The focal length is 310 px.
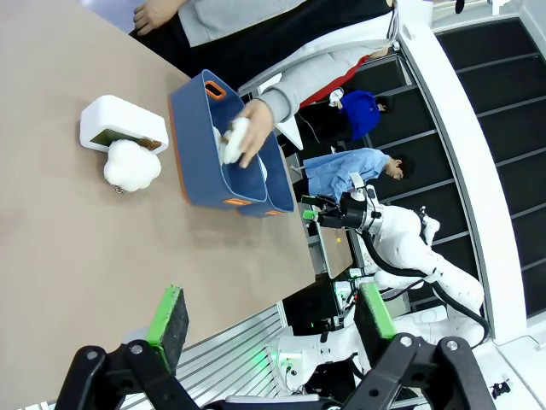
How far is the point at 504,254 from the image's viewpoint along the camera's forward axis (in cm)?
252.5

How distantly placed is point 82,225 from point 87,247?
1.13 inches

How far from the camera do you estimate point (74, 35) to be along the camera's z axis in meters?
0.372

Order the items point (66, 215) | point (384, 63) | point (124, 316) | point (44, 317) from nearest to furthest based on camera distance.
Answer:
point (44, 317)
point (66, 215)
point (124, 316)
point (384, 63)

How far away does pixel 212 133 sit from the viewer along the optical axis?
0.538m

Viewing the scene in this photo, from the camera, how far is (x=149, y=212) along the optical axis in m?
0.467

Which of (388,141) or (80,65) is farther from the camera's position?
(388,141)

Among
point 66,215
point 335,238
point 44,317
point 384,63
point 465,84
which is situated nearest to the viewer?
point 44,317

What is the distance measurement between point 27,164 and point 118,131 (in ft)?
0.421

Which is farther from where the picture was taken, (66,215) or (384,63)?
(384,63)

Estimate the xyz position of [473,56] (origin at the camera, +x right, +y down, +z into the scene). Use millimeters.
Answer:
(2245, -1711, 2650)

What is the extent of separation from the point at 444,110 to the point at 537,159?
4.010ft

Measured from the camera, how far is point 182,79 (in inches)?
26.47

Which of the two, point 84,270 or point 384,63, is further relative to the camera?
point 384,63

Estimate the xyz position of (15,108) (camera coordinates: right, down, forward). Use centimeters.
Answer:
(-31.1, -12.2, 26.6)

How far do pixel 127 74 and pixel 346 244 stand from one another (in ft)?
8.164

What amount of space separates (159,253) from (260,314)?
0.638 meters

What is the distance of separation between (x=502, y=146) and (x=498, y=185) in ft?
1.407

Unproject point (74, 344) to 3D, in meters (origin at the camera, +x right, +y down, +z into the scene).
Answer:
(-0.223, 0.152, 0.275)

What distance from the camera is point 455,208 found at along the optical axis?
9.357 ft

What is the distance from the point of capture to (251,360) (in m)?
0.863

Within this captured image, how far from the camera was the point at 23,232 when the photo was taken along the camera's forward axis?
25.7 cm

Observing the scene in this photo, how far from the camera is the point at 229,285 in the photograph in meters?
0.623
